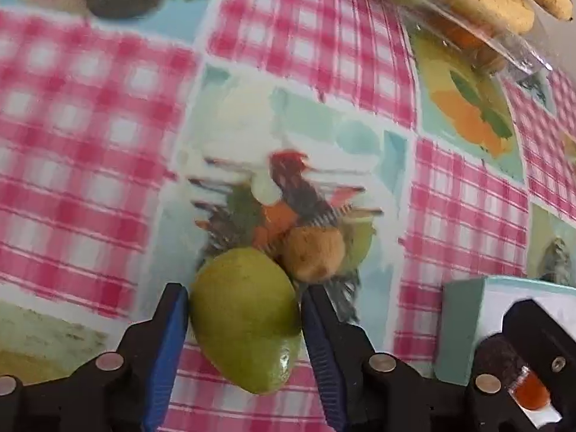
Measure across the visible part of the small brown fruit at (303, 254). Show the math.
Physical span ≈ 2.7 cm
Edge pixels: (279, 254), (345, 254)
Apparent span = 345 - 279 = 66 px
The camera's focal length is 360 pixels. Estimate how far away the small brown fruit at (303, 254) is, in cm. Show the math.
Depth = focal length · physical span / apparent span = 360 · 2.7 / 66 = 14.7 cm
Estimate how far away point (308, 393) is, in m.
0.141
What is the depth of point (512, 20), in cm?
18.5
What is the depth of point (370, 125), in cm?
18.1
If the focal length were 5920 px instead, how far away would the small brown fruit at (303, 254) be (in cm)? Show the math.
Depth = focal length · physical span / apparent span = 5920 · 2.7 / 66 = 242.2 cm
